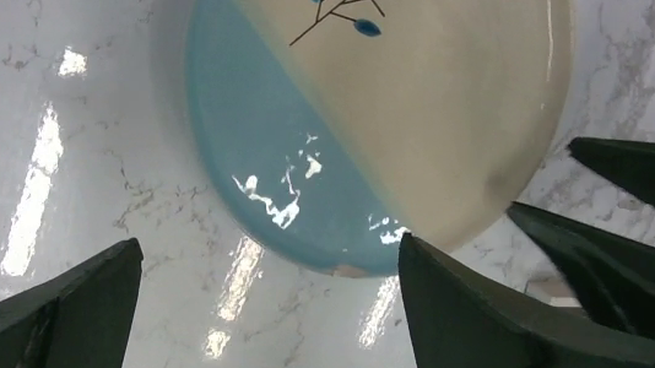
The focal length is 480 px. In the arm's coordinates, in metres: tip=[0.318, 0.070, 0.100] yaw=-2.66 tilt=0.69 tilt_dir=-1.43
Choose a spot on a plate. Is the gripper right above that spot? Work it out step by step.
Plate: pixel (379, 48)
Where the gripper would land: (219, 187)
Error right in the picture ≈ 0.082 m
Error up in the picture ≈ 0.066 m
Picture right, in the arm's axes = (cos(yaw), sin(yaw)) = (cos(-2.66), sin(-2.66)) = (-0.886, -0.463)
Picture up, in the arm's axes = (-sin(yaw), cos(yaw)) = (0.463, -0.886)
Move = error right × picture right + error up × picture up = 0.082 × (-0.886, -0.463) + 0.066 × (0.463, -0.886) = (-0.042, -0.096) m
Goal = tip + move = (0.318, 0.070) + (-0.042, -0.096) = (0.276, -0.026) m
Length of the move = √((-0.042)² + (-0.096)²) = 0.105 m
Lined up (within 0.02 m)? 0.105 ≥ 0.02, so no
